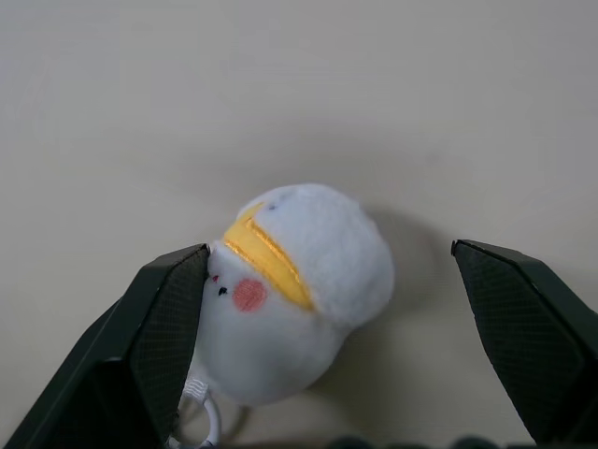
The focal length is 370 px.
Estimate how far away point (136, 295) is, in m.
0.070
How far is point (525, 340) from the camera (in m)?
0.072
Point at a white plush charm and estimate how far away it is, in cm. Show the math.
Position in the image: (302, 271)
Opposite edges: (201, 378), (360, 207)
Span in the image = √((360 − 201)² + (378 − 207)²) = 233 px
Physical span ≈ 6.4 cm
Distance from the camera = focal length × physical span ÷ span in the image = 370 × 6.4 ÷ 233 = 10.2 cm
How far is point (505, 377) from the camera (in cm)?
7.9
